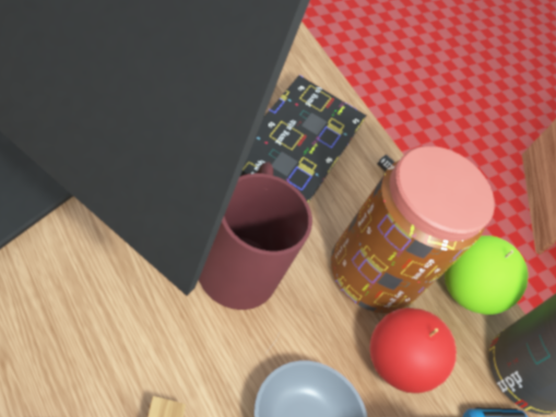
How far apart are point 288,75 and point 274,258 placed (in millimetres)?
306

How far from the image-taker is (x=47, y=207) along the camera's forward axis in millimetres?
544

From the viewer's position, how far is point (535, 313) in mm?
547

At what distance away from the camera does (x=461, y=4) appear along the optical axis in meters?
2.481

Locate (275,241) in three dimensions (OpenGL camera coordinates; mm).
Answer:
(-2, -29, -571)

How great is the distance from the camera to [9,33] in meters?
0.356

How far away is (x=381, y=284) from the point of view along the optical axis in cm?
54.9

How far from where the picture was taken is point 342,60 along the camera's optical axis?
2.124m

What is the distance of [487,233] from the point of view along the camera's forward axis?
1.887 metres

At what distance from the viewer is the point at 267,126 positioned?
64.8cm

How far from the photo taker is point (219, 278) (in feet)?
1.723

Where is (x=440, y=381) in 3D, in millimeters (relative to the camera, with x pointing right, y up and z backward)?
(127, -135, -523)

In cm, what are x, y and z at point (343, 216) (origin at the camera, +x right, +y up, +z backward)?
(6.3, -0.8, -64.2)
